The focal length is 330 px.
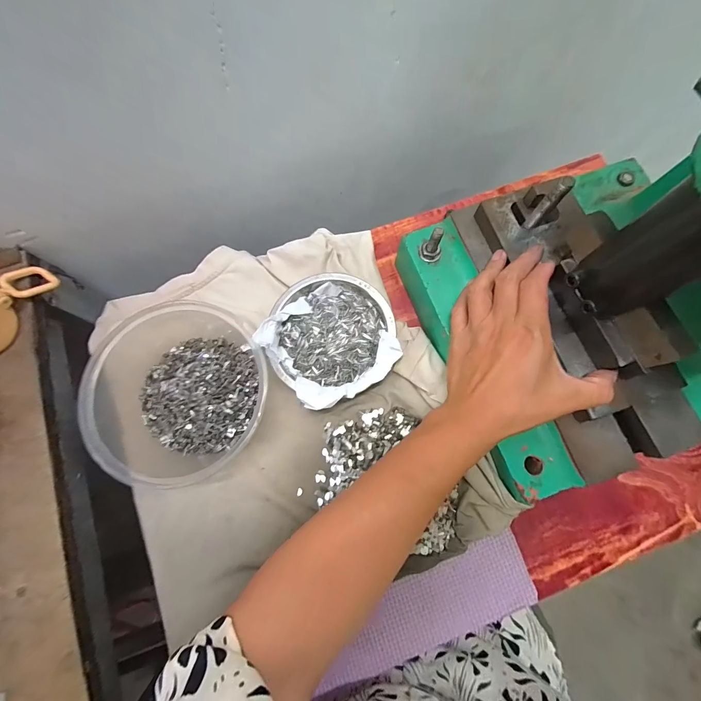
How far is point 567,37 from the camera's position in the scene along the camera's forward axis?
339mm

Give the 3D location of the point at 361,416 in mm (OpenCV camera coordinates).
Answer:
(10, 64, 317)

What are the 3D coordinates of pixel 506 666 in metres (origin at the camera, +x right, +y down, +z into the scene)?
(0.146, 0.295, 0.308)

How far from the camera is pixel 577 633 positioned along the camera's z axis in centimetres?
95.0

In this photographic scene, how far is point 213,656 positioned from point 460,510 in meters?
0.21

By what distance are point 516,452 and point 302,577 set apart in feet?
0.61

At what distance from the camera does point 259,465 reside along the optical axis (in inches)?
12.07

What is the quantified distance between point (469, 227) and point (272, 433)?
268 millimetres

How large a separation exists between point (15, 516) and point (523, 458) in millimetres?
412

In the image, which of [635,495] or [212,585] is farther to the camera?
[635,495]

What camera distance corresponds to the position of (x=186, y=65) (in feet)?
1.15

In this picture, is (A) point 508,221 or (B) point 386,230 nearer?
(A) point 508,221

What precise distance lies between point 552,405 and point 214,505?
0.29 m

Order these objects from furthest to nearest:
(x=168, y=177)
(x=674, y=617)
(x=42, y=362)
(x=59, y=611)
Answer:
(x=674, y=617) → (x=168, y=177) → (x=42, y=362) → (x=59, y=611)

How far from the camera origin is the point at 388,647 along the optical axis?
27.5cm

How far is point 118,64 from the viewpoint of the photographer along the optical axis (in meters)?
0.28

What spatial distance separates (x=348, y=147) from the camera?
1.302ft

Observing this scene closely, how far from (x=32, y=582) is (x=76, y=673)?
0.247ft

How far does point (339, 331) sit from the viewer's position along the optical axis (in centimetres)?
33.9

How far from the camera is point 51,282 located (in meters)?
0.32

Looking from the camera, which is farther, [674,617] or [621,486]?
[674,617]

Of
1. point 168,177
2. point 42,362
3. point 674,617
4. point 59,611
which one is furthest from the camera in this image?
point 674,617

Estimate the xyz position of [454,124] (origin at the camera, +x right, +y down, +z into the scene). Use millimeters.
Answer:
(128, -276, 403)
